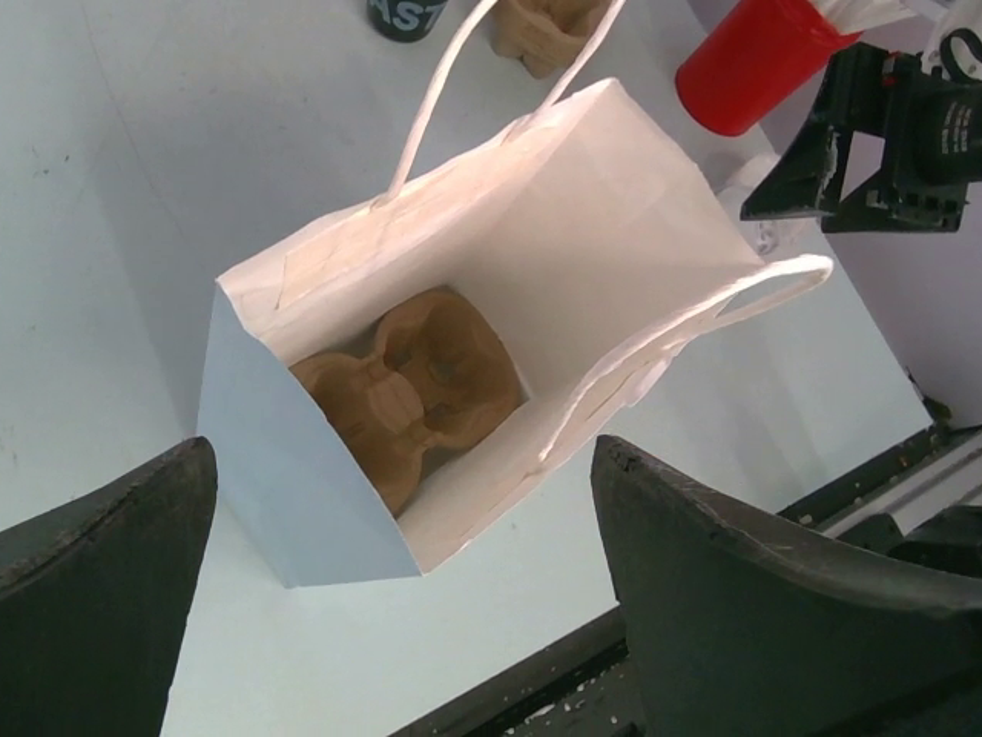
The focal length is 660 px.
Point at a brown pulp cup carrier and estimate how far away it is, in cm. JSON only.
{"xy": [448, 387], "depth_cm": 49.1}
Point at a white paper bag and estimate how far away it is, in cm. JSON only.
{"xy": [566, 223], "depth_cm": 36.9}
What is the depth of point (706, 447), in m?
0.58
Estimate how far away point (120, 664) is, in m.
0.10
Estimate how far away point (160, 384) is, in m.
0.45
